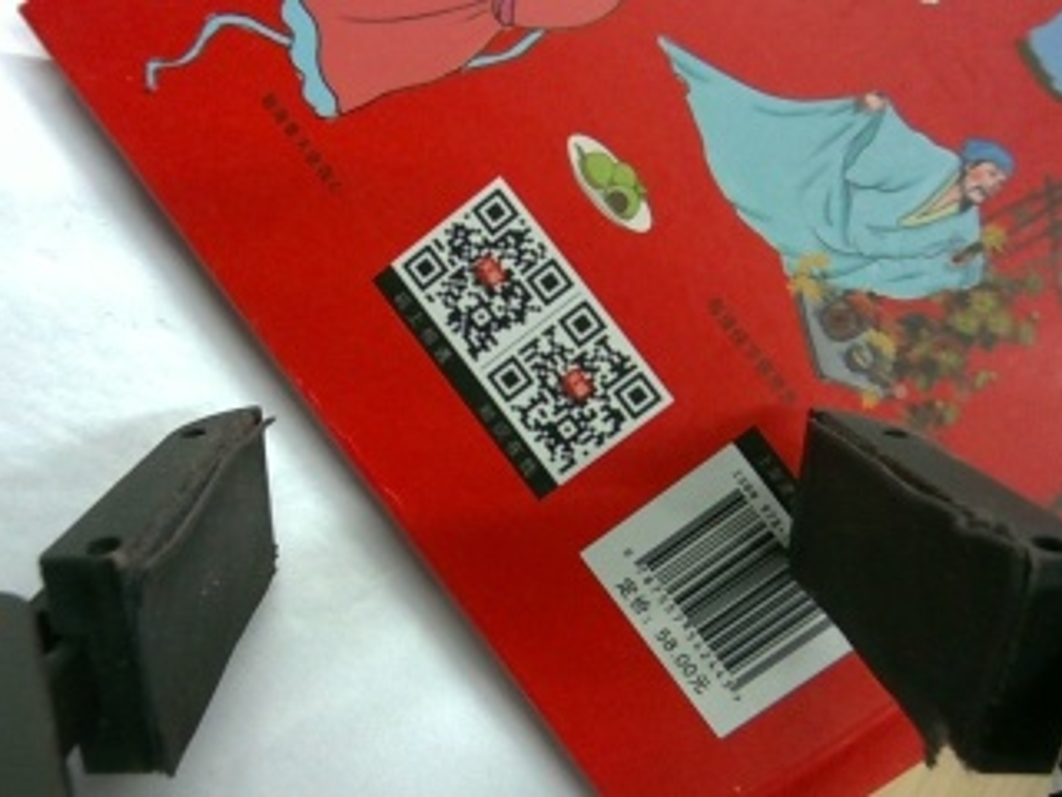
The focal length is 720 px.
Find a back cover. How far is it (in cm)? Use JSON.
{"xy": [436, 134], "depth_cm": 10.4}
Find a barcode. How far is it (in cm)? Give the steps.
Location: (701, 572)
Opposite edges: (690, 525), (781, 655)
Size in pixels = √((781 − 690)² + (655 − 525)²) = 159 px
Actual size ≈ 2.3 cm
Depth = focal length × actual size / size in pixels = 720 × 2.3 / 159 = 10.4 cm
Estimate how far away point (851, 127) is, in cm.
10.2
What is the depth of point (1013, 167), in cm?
10.2
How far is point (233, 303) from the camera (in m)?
0.106
